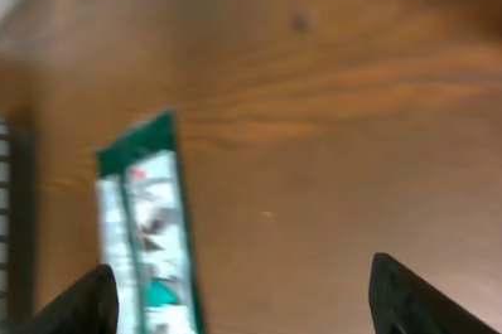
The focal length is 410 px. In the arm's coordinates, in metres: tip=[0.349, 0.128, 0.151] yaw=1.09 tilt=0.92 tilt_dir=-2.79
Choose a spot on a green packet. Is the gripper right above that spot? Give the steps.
Green packet: at (145, 235)
Going straight down, the gripper lands at: (452, 243)
Offset right in the image ~ -0.257 m
Offset up in the image ~ -0.011 m
Image right, in the arm's axes = (cos(yaw), sin(yaw)) = (cos(1.09), sin(1.09)) = (0.462, 0.887)
Image up, in the arm's axes = (-sin(yaw), cos(yaw)) = (-0.887, 0.462)
Move = offset right * image right + offset up * image up = -0.257 * (0.462, 0.887) + (-0.011) * (-0.887, 0.462) = (-0.109, -0.233) m
Target = tip + move = (0.349, 0.128) + (-0.109, -0.233) = (0.240, -0.105) m
Distance to move = sqrt((-0.109)**2 + (-0.233)**2) = 0.257 m
Lined up (within 0.02 m)? 0.257 >= 0.02, so no
